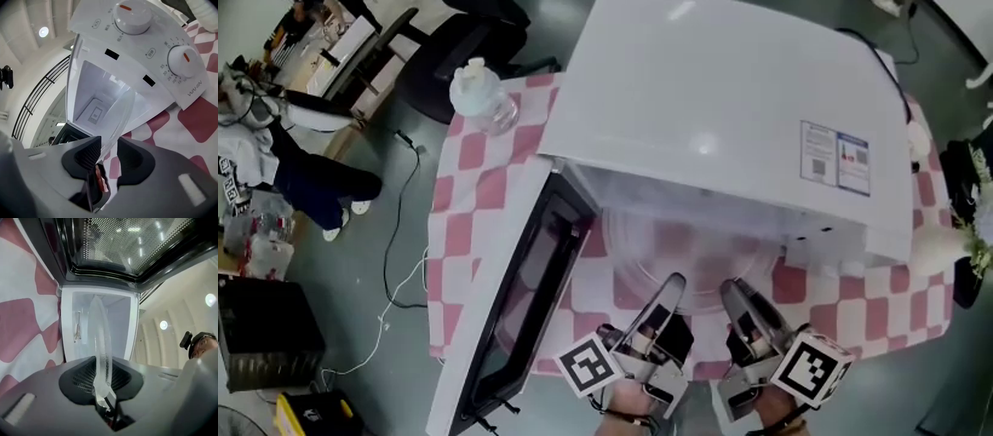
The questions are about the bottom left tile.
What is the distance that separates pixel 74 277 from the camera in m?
0.106

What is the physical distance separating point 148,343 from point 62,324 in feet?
20.591

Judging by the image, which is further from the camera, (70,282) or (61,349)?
(61,349)

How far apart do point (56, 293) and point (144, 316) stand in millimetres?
5842

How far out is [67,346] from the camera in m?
0.161

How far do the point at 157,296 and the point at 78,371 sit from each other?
427.6 centimetres

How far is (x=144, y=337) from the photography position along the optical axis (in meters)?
5.583

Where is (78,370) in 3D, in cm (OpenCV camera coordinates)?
(-3.6, 5.3, 6.3)

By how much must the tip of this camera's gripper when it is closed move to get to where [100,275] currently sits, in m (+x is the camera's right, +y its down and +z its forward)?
(-0.009, -0.161, 0.002)

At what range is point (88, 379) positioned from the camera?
0.082m

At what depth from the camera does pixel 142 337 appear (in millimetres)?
5764

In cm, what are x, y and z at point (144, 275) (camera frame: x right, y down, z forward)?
(8.3, -11.5, 11.5)

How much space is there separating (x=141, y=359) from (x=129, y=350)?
21.858 ft

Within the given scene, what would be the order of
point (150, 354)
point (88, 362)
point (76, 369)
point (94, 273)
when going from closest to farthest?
1. point (76, 369)
2. point (88, 362)
3. point (94, 273)
4. point (150, 354)

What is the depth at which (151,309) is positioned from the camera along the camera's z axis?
13.524 ft

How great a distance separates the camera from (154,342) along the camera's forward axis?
4.655 m

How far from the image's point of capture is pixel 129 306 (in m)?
0.207

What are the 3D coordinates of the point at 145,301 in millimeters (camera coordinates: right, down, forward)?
(2202, -1498, 3519)

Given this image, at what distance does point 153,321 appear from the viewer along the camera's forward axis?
4.921 metres

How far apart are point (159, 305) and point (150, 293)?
4.589 feet

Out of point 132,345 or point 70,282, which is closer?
point 70,282

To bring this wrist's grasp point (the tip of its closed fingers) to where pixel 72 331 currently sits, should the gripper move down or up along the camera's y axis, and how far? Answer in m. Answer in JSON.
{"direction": "up", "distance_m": 0.039}

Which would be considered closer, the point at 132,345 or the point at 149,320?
the point at 132,345

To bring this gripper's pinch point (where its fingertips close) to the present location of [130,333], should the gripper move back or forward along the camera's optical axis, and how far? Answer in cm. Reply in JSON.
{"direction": "forward", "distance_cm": 11.3}

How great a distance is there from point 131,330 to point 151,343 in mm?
5972

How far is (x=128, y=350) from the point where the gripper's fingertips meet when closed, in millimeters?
154

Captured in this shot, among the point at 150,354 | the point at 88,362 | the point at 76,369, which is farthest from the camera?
the point at 150,354
